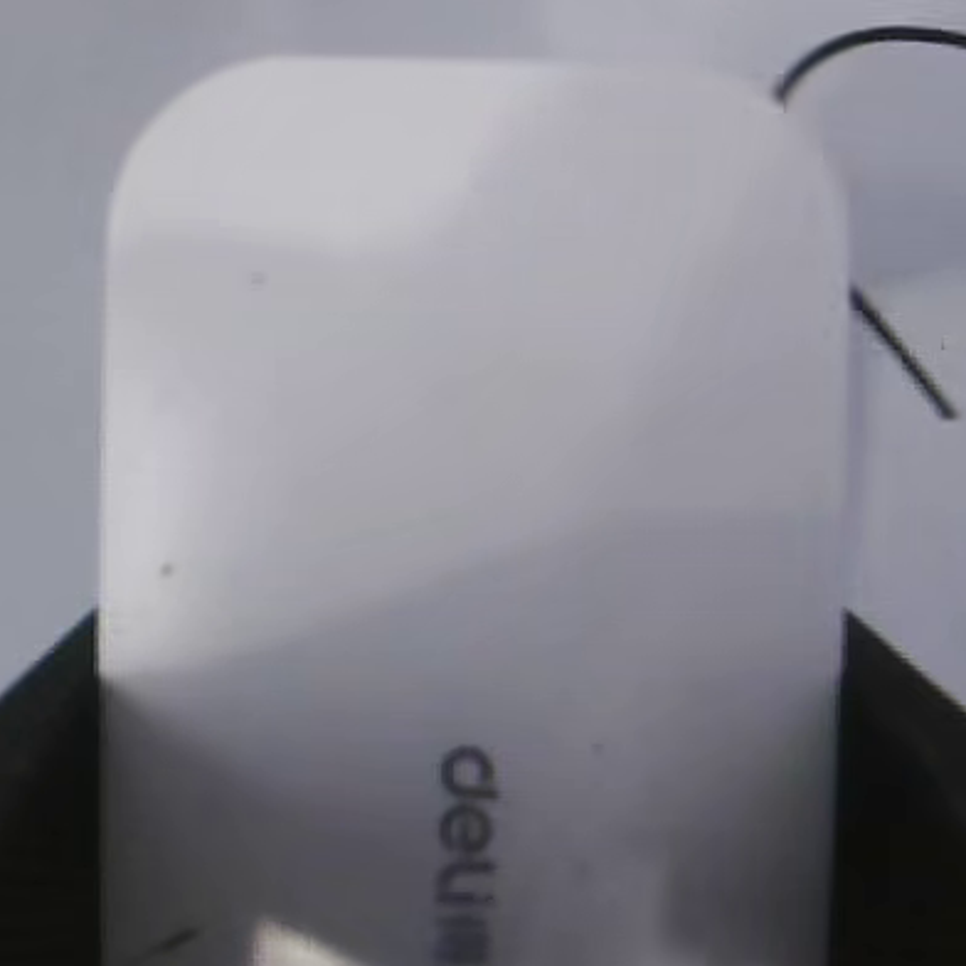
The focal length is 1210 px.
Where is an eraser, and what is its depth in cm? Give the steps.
Location: (469, 422)
Edge pixels: (102, 559), (839, 559)
Size in the image = 839 - 102 = 737 px
Actual size ~ 5.9 cm
Depth = focal length * actual size / size in the image = 1210 * 5.9 / 737 = 9.7 cm
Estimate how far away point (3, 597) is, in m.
0.198
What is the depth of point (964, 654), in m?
0.200
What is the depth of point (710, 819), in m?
0.098
